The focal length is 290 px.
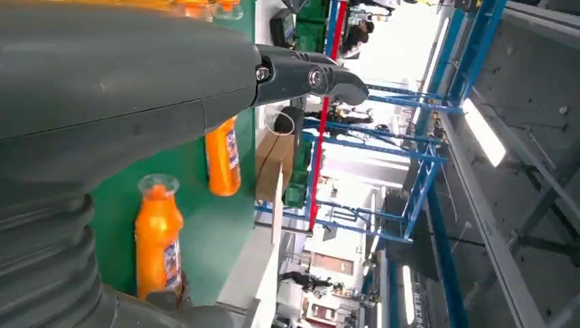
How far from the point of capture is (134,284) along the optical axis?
0.522 meters

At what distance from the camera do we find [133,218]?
48.9 centimetres

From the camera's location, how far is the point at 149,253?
466mm

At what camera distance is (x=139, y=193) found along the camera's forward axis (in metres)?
0.494

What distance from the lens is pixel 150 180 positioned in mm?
463

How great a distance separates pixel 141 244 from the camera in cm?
46.6

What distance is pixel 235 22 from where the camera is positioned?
0.722m
